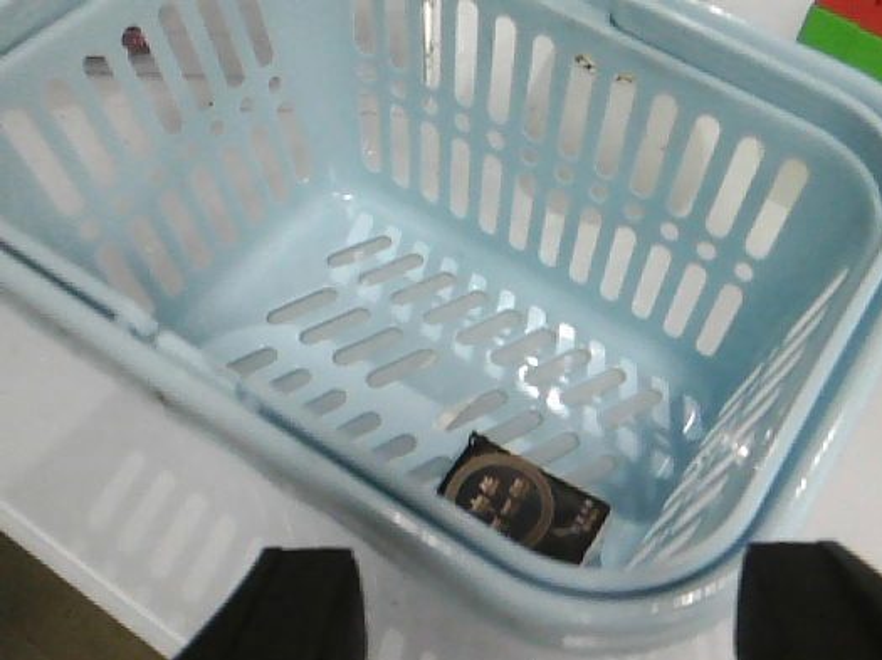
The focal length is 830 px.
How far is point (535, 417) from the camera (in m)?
0.422
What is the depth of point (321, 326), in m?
0.434
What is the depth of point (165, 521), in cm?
38.6
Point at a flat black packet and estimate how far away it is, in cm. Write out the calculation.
Pixel: (525, 499)
Edge pixels: (454, 464), (594, 541)
Size in the image = √((594 − 454)² + (541 − 464)²) = 160 px
Real size ≈ 7.1 cm
Distance = focal length × real size ÷ size in the image = 830 × 7.1 ÷ 160 = 36.8 cm
